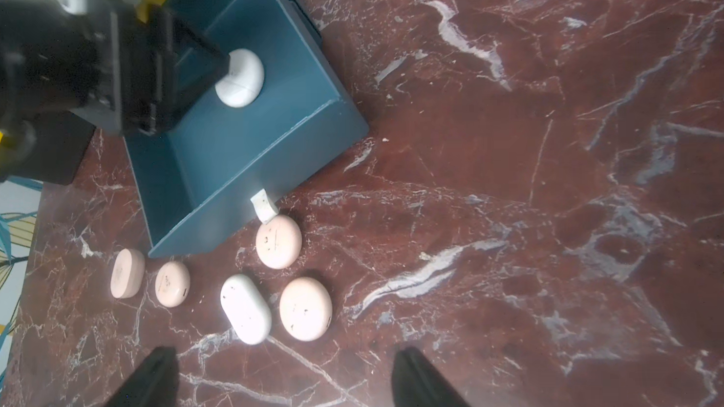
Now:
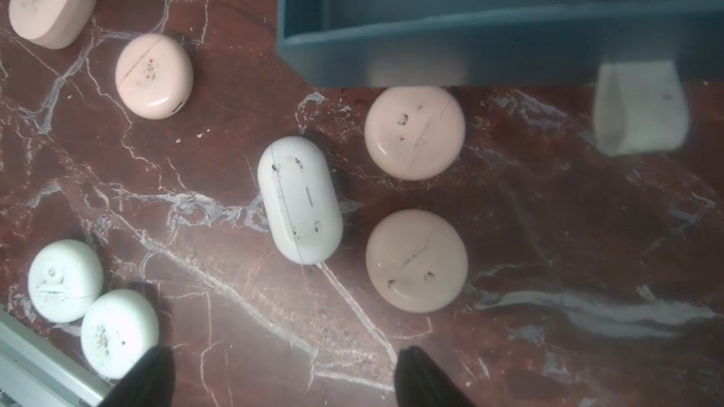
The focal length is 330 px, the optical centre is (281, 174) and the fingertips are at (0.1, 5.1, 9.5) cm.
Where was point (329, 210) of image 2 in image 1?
[257, 304]
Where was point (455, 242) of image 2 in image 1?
[315, 286]
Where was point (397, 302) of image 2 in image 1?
[303, 337]
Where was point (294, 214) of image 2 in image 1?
[236, 316]
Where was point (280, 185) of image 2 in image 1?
[227, 305]
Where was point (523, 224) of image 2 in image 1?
[351, 255]
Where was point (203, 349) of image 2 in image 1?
out of view
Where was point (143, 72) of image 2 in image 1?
[164, 284]
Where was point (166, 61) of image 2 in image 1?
[172, 273]
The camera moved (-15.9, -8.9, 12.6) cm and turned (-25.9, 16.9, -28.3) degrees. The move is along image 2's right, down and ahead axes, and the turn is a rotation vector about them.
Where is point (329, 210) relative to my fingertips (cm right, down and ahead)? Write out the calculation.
Match in image 1: (257, 304)
Lens distortion: small
With the camera's turn undone = (257, 304) rotated by (25.9, -16.9, 28.3) degrees = (136, 105)
Shift in x = 136 - 329 = -193 px
Pixels from centre = 136 - 281 = -145 px
Depth = (focal length × move right - pixels from centre × move ahead) / shift = (330 × (-15.9) - (-145) × 12.6) / (-193) = (-5247 - (-1827)) / (-193) = -3420 / (-193) = 17.7 cm
Right of the camera ≈ 2.5 cm
Down from the camera ≈ 1.8 cm
From the fingertips = (right, down, depth) - fingertips = (2.5, 1.8, 17.7) - (0.1, 5.1, 9.5) = (2.4, -3.3, 8.2) cm
Would closing now pinch that exact spot? no
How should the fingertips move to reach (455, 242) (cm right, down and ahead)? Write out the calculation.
Match in image 1: (315, 286)
Lens distortion: small
With the camera's turn undone = (315, 286) rotated by (25.9, -16.9, 28.3) degrees = (200, 117)
Shift in x = 200 - 455 = -255 px
Pixels from centre = 200 - 281 = -81 px
Depth = (focal length × move right - pixels from centre × move ahead) / shift = (330 × (-15.9) - (-81) × 12.6) / (-255) = (-5247 - (-1020.6)) / (-255) = -4226.4 / (-255) = 16.6 cm
Right of the camera ≈ 8.8 cm
Down from the camera ≈ 3.2 cm
From the fingertips = (right, down, depth) - fingertips = (8.8, 3.2, 16.6) - (0.1, 5.1, 9.5) = (8.7, -1.9, 7.1) cm
Would closing now pinch that exact spot? no
